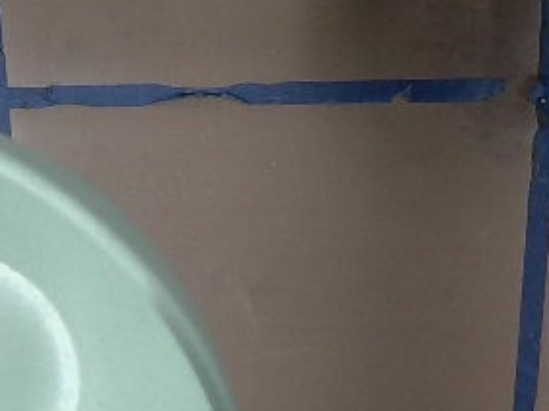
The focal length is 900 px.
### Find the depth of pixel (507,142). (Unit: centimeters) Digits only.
39

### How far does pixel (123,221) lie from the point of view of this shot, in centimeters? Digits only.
15

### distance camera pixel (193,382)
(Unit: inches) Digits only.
6

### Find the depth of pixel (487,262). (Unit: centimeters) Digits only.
41

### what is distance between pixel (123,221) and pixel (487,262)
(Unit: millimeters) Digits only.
291

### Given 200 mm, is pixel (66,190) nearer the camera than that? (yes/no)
yes

